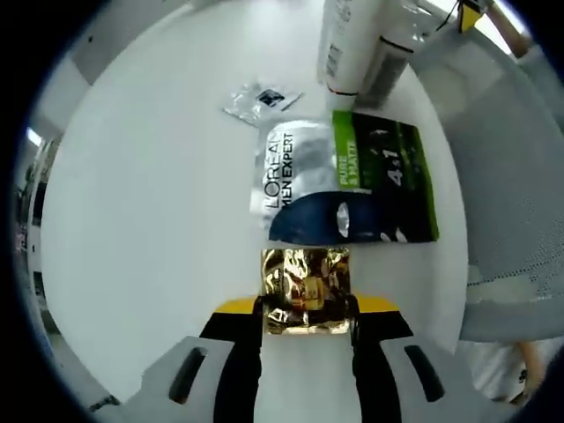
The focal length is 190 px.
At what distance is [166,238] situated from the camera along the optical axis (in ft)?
0.419

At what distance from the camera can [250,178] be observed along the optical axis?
0.456 ft

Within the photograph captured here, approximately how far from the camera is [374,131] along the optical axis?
146 millimetres

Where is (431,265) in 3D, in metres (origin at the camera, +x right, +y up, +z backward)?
(0.114, -0.042, -0.130)

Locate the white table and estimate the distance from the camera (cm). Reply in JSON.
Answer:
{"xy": [141, 220], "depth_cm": 12.9}

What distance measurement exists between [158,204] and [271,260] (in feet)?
0.381

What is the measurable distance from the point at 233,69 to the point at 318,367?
32.4 cm

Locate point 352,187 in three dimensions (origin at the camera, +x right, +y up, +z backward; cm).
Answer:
(4.0, 2.3, -13.6)

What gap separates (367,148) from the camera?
0.466 feet

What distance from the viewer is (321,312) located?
0.397 feet

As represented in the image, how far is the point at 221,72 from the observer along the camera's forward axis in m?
0.166

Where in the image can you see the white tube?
(348,40)

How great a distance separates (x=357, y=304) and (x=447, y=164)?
177 mm

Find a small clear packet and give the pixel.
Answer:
(261,99)

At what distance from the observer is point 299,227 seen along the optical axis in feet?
0.424

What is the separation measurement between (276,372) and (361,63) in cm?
23.6

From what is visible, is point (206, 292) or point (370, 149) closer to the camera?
point (206, 292)

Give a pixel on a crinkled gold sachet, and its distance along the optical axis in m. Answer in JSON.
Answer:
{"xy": [305, 290], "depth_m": 0.124}

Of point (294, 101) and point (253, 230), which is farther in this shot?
point (294, 101)

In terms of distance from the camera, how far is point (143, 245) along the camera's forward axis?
0.125 metres
